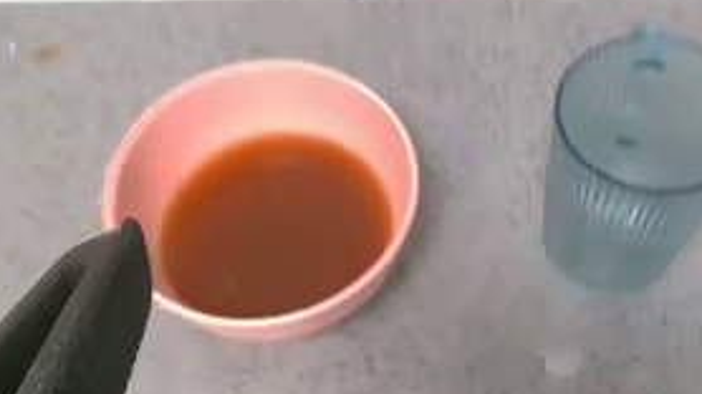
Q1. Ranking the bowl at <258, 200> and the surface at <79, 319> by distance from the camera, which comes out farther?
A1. the bowl at <258, 200>

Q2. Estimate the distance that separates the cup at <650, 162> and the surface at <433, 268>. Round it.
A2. about 5in

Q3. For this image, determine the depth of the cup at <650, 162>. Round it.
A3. about 16in

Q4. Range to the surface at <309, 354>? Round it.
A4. about 17in

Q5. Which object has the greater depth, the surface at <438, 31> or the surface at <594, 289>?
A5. the surface at <438, 31>

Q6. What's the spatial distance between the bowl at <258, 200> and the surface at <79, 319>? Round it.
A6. about 14in

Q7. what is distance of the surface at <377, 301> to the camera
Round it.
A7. about 17in

